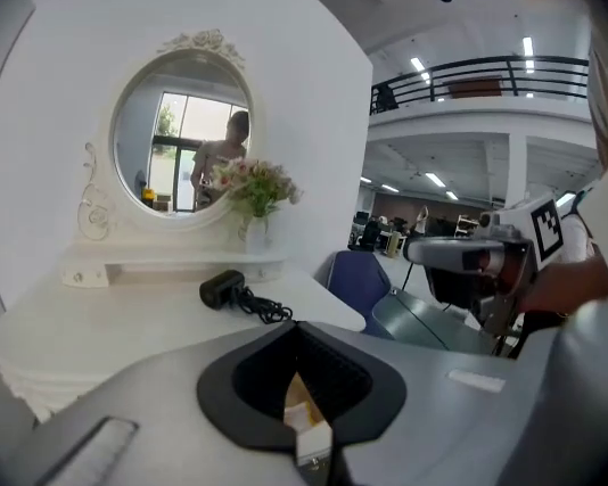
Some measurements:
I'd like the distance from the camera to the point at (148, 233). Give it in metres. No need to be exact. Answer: 0.42 metres
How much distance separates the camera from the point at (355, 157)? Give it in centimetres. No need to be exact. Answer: 85 centimetres
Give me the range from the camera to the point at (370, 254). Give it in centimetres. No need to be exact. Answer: 98 centimetres
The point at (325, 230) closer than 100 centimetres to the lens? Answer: yes
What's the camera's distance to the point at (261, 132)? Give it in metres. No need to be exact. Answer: 0.52 metres
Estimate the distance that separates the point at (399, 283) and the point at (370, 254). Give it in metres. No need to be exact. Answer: 2.69 metres
